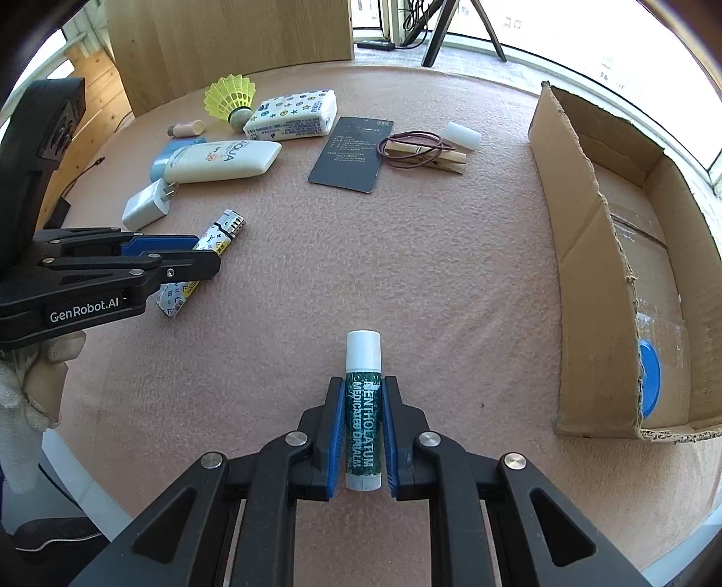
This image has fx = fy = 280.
The estimated depth of the lip balm at (363, 415) from the camera is 107 mm.
The distance from the cardboard box at (586, 252) to the lip balm at (363, 415) is 133 mm.
From the lens, the cardboard box at (586, 252) is about 104 mm away.
As the crow flies, the surface at (503, 156) to the surface at (564, 264) is 111 mm.
Measured point to point, the surface at (432, 156) and the surface at (507, 290) are 103 mm apart.
In camera coordinates, the surface at (432, 156) has a depth of 166 mm.
The distance from the camera to the surface at (514, 275) is 144 mm.
Between the surface at (255, 199) and the surface at (564, 264), the nearer to the camera turns out to be the surface at (564, 264).
